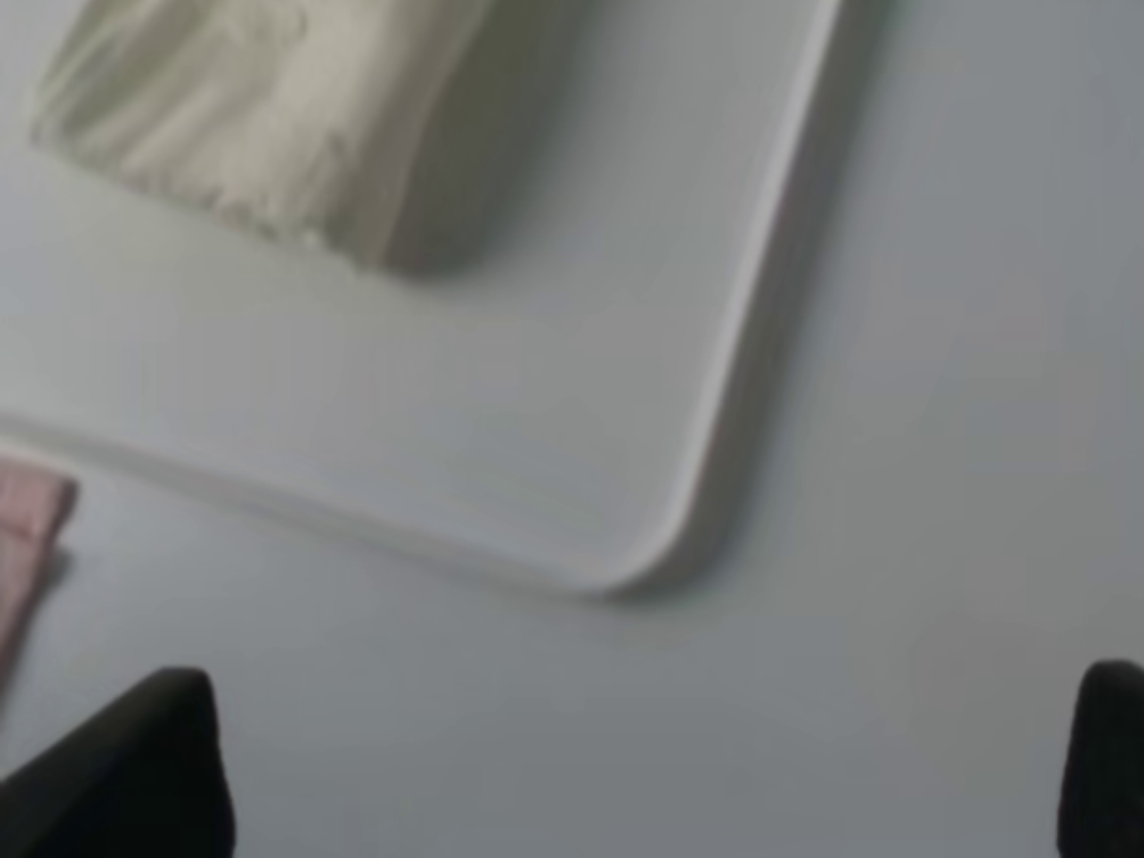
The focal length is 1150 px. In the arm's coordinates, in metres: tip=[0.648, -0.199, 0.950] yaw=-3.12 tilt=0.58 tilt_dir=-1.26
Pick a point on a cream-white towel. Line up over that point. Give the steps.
Cream-white towel: pixel (262, 102)
Spot straight below the gripper: (728, 628)
Gap right in the picture: about -0.139 m
Gap up in the picture: about 0.159 m
Picture right, in the arm's axes = (cos(yaw), sin(yaw)) = (cos(-3.12), sin(-3.12)) = (-1.000, -0.022)
Picture up, in the arm's axes = (-sin(yaw), cos(yaw)) = (0.022, -1.000)
Move = gap right * picture right + gap up * picture up = -0.139 * (-1.000, -0.022) + 0.159 * (0.022, -1.000) = (0.142, -0.156) m
Target = tip + move = (0.648, -0.199) + (0.142, -0.156) = (0.790, -0.355) m
Distance to move = sqrt(0.142^2 + (-0.156)^2) = 0.211 m
Lined up before moving (within 0.02 m)? 0.211 >= 0.02, so no
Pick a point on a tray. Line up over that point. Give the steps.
Tray: pixel (624, 425)
Spot straight below the gripper: (728, 628)
Gap right in the picture: about -0.031 m
Gap up in the picture: about 0.061 m
Picture right, in the arm's axes = (cos(yaw), sin(yaw)) = (cos(-3.12), sin(-3.12)) = (-1.000, -0.022)
Picture up, in the arm's axes = (-sin(yaw), cos(yaw)) = (0.022, -1.000)
Move = gap right * picture right + gap up * picture up = -0.031 * (-1.000, -0.022) + 0.061 * (0.022, -1.000) = (0.032, -0.060) m
Target = tip + move = (0.648, -0.199) + (0.032, -0.060) = (0.680, -0.259) m
Distance to move = sqrt(0.032^2 + (-0.060)^2) = 0.068 m
Lined up before moving (within 0.02 m)? 0.068 >= 0.02, so no
